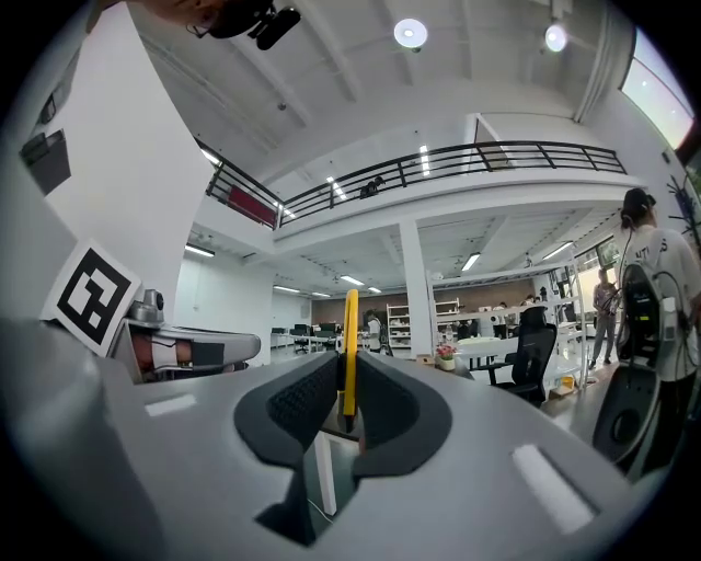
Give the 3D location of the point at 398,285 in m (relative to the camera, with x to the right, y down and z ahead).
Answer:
(1.697, 0.392, 5.748)

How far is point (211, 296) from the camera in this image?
2711 mm

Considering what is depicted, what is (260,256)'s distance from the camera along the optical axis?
3180 millimetres

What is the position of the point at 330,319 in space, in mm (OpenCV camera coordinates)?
(-729, 1618, 5795)

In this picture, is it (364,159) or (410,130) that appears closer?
(410,130)

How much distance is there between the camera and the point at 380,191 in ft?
7.766

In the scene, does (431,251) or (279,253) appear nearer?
(279,253)

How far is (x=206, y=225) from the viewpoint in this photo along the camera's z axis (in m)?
1.850

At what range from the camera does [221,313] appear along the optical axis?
2.856 m

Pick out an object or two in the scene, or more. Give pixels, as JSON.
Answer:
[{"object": "knife", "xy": [351, 348]}]

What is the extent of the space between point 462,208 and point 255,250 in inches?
126.41

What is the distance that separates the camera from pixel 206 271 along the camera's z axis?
104.33 inches

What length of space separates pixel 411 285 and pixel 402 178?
1.655 meters

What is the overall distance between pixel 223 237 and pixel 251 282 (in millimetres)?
1687

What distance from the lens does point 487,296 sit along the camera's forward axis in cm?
453.1

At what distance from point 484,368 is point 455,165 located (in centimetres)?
260.6

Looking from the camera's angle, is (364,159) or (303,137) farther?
(364,159)

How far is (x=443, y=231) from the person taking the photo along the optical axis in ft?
8.337
